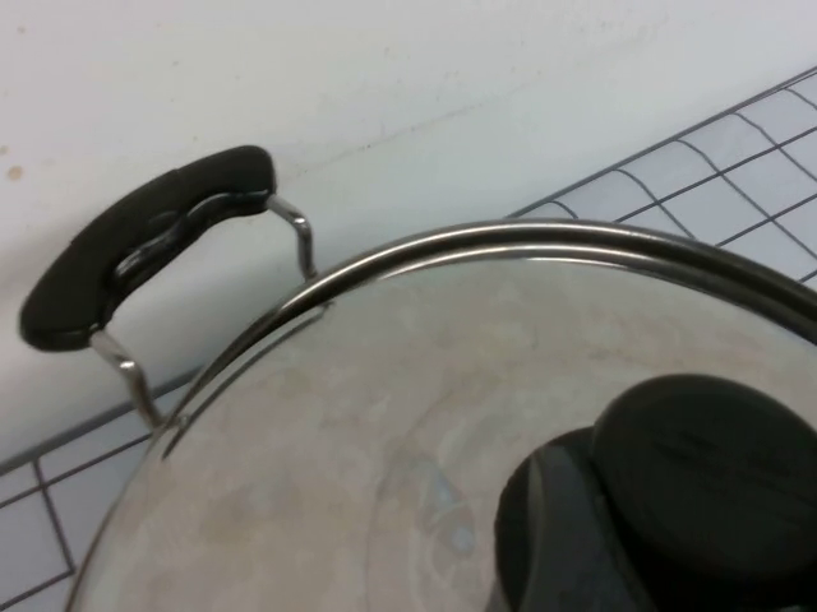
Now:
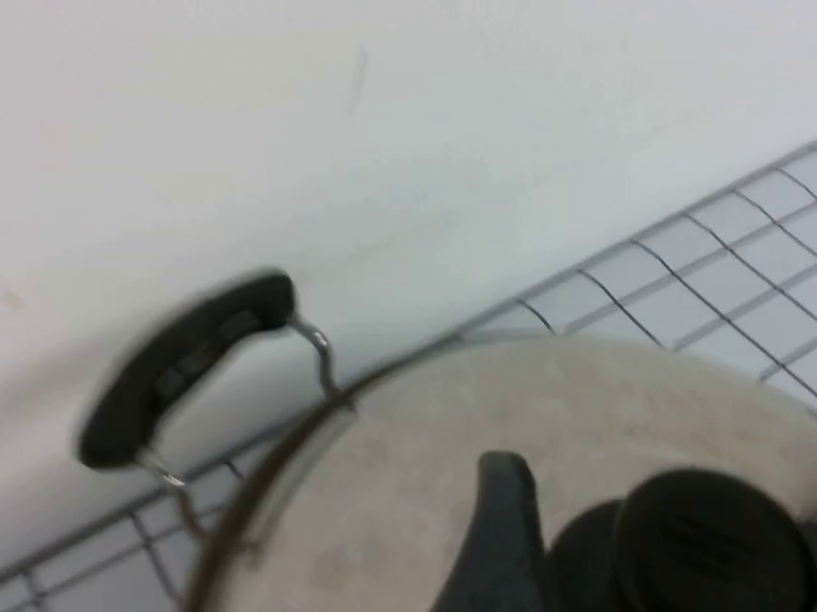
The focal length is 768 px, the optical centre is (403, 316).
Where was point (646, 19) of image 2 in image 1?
out of view
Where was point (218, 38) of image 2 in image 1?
out of view
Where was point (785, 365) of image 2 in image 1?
out of view
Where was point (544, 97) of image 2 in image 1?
out of view
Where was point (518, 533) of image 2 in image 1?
on the gripper
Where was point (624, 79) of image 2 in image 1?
out of view
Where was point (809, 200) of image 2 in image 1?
out of view
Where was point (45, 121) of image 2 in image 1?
out of view
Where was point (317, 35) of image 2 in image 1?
out of view
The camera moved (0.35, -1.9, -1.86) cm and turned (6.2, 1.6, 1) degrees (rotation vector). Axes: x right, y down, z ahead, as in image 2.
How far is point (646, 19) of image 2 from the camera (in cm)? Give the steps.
In image 1: out of view, so can't triangulate
Depth ≈ 38.2 cm
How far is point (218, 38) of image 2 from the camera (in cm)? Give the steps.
In image 1: out of view, so can't triangulate
Depth ≈ 25.5 cm
